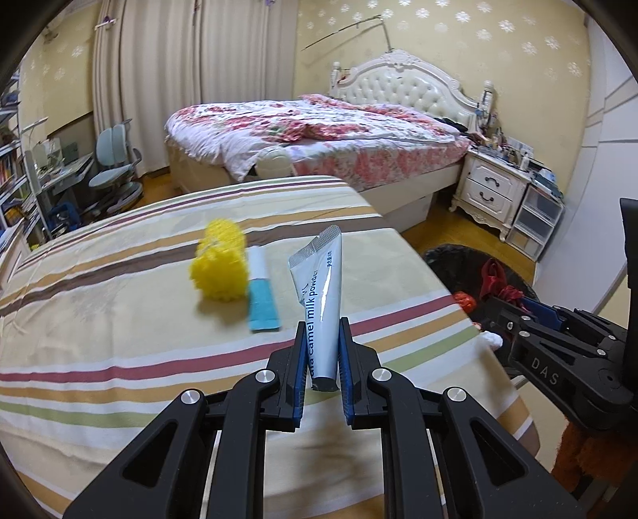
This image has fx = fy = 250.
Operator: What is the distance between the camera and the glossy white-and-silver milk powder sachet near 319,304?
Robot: From the viewpoint of this photo, the glossy white-and-silver milk powder sachet near 319,304 is 11.8 centimetres away.
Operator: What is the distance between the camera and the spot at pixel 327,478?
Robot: From the viewpoint of this photo, the spot at pixel 327,478 is 10.3 centimetres away.
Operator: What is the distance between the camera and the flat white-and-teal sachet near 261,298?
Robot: From the viewpoint of this photo, the flat white-and-teal sachet near 261,298 is 19.7 centimetres away.
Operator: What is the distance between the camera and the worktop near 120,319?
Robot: From the viewpoint of this photo, the worktop near 120,319 is 16.9 centimetres away.
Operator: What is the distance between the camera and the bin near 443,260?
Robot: From the viewpoint of this photo, the bin near 443,260 is 40.7 centimetres away.
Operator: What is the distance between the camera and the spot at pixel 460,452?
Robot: From the viewpoint of this photo, the spot at pixel 460,452 is 4.2 centimetres away.
